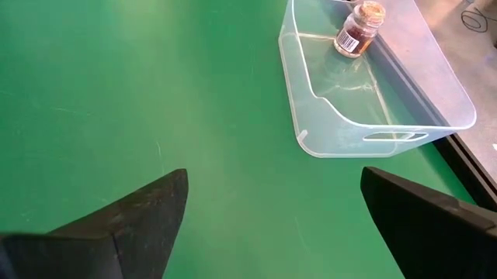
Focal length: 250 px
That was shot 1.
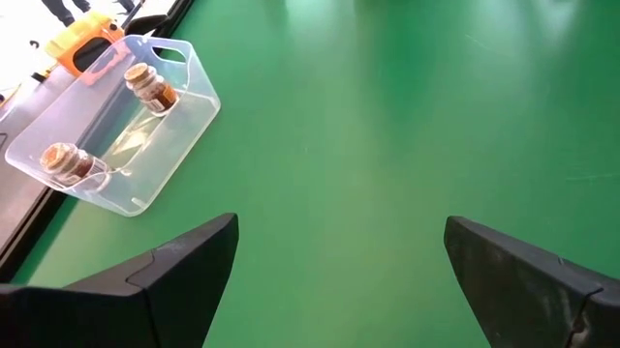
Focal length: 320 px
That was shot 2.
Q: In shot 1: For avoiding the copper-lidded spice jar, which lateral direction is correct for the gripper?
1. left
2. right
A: 1. left
